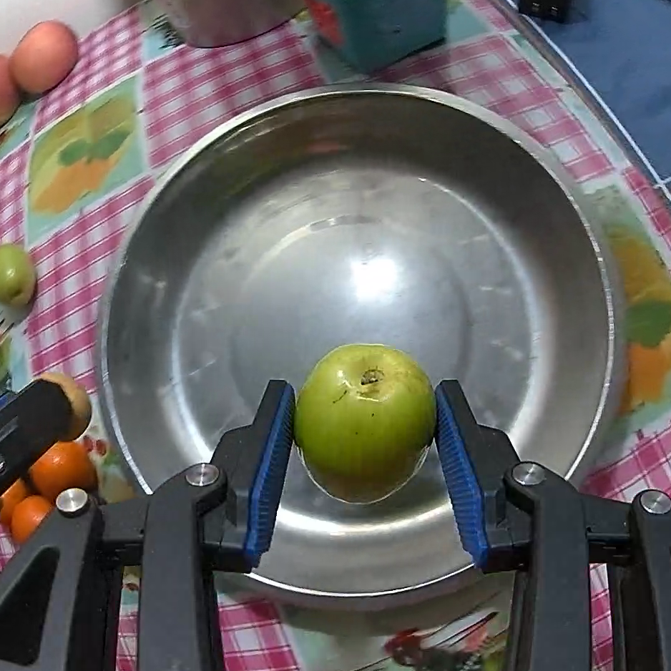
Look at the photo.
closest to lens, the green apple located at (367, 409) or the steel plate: the green apple
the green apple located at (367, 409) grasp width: 0.035 meters
